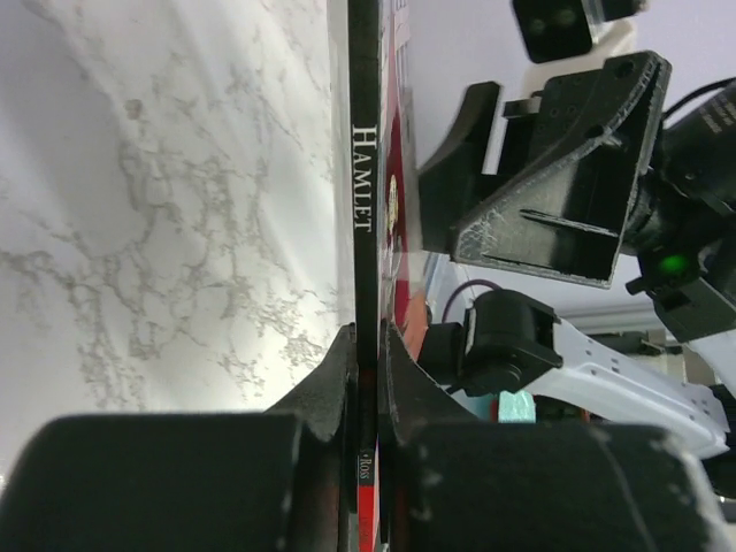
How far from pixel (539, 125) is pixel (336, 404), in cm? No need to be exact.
20 cm or so.

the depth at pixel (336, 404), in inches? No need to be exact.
The camera is 3 in from pixel (336, 404).

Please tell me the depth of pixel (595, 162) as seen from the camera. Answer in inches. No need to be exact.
8 in, roughly.

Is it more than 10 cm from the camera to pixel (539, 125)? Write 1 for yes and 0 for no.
1

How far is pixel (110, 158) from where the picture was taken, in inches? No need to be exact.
The depth is 8 in.

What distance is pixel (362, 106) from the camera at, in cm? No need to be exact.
Around 8 cm.

